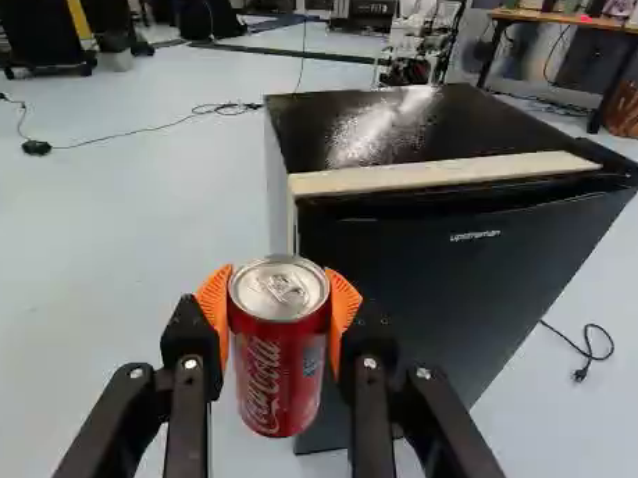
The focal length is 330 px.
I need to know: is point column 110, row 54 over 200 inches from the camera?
No
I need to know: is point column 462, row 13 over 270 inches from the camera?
No
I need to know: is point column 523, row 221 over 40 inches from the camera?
No
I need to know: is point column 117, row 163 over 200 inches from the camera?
No
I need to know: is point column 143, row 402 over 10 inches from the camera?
No
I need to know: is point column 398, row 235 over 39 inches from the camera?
No
